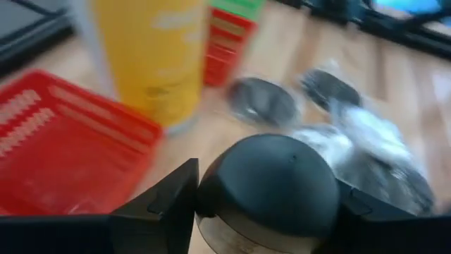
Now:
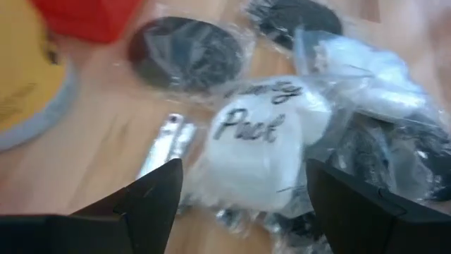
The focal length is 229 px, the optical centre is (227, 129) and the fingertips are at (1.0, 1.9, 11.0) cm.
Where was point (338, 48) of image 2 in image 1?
[357, 114]
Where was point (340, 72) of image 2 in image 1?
[358, 128]
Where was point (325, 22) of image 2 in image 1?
[349, 95]
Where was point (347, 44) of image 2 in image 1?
[364, 112]
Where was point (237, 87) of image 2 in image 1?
[294, 125]
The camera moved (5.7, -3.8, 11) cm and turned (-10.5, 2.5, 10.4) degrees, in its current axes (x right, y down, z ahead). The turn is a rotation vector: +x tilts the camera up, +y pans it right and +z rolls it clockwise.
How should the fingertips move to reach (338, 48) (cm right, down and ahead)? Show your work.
Same point in image 1: (357, 114)
Lens distortion: small
With the camera's turn undone = (357, 114) rotated by (10.5, -2.5, -10.4) degrees = (340, 49)
Shift in x = 340 - 338 = 2 px, too small to triangulate
Estimated depth ≈ 18.0 cm
Right of the camera = (x - centre x) * depth / focal length = (338 - 227) * 18.0 / 229 = 8.7 cm
Down from the camera = (y - centre y) * depth / focal length = (48 - 129) * 18.0 / 229 = -6.4 cm
From the fingertips = (right, down, depth) - fingertips = (8.7, -6.4, 18.0) - (1.0, 1.9, 11.0) = (7.7, -8.3, 7.0) cm
Would closing now pinch that exact spot? no
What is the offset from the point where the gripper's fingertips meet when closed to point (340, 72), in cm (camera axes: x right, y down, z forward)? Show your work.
Same point in image 1: (358, 128)
Lens distortion: small
With the camera's turn undone = (358, 128) rotated by (10.5, -2.5, -10.4) degrees = (342, 63)
Shift in y = 63 - 72 = -9 px, too small to triangulate
Estimated depth ≈ 16.9 cm
Right of the camera ≈ 8.5 cm
Down from the camera ≈ -4.2 cm
From the fingertips = (right, down, depth) - fingertips = (8.5, -4.2, 16.9) - (1.0, 1.9, 11.0) = (7.5, -6.1, 5.9) cm
Would closing now pinch that exact spot? no
